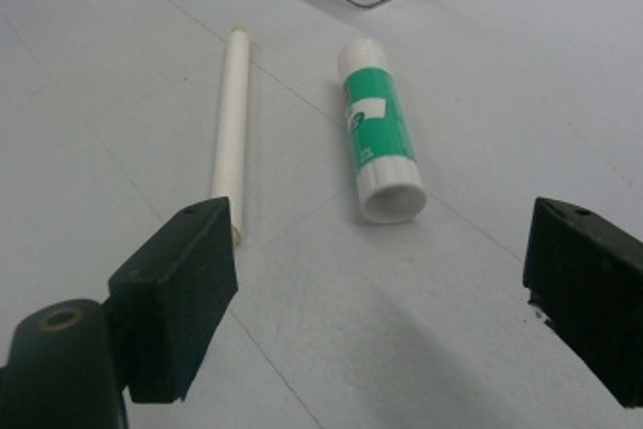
farthest of the glue stick near (378,134) and the white stick near (231,115): The white stick
distance between the white stick near (231,115) and the glue stick near (378,134): 7 centimetres
